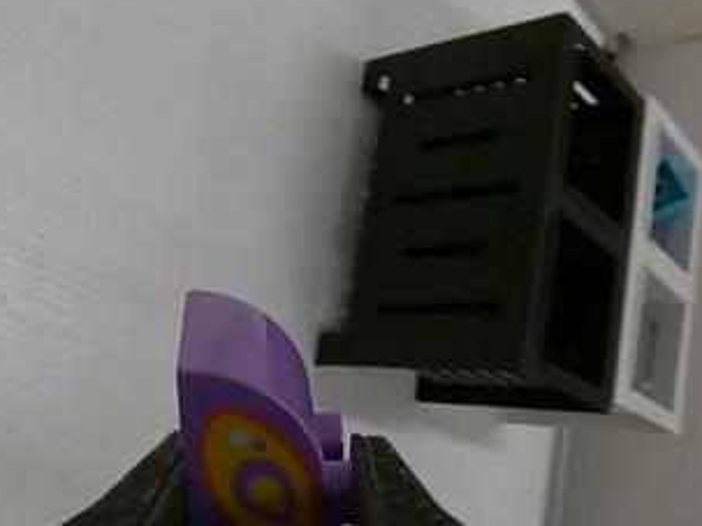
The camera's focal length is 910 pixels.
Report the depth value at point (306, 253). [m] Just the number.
0.509
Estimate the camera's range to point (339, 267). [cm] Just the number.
53.0
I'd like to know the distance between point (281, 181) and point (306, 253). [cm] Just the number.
4.3
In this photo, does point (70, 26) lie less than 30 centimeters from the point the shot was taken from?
no
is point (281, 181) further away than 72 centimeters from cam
no
